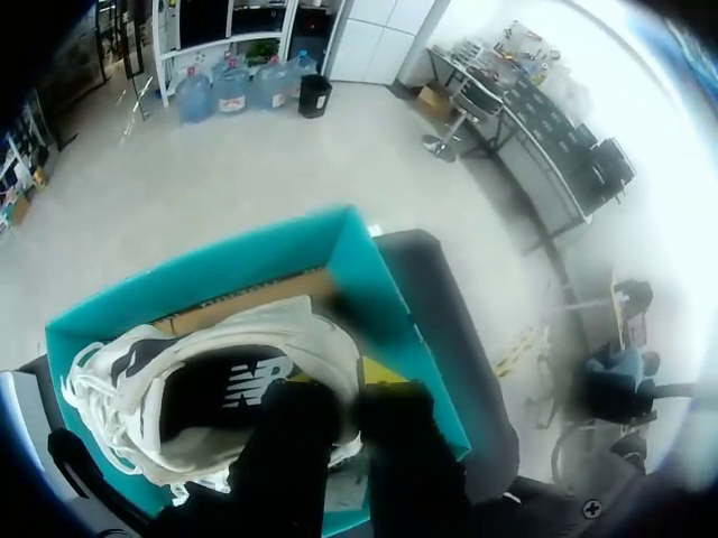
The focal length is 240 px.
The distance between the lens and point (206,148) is 126.9 cm.
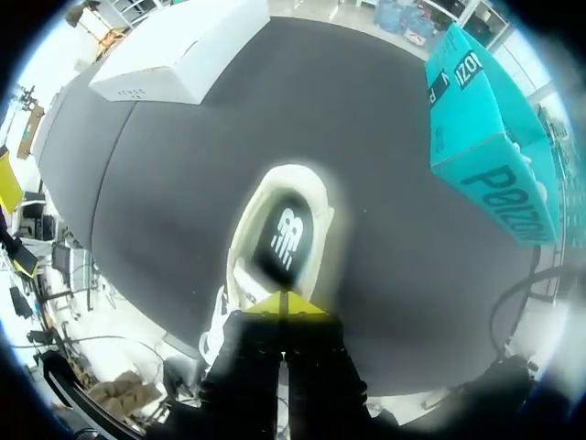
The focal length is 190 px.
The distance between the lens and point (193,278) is 25.1 cm.
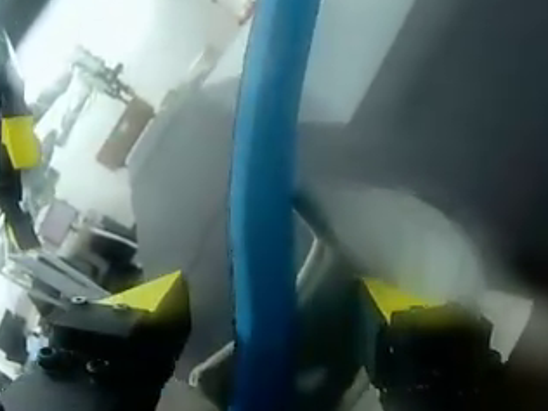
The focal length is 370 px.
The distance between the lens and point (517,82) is 20.5 cm.
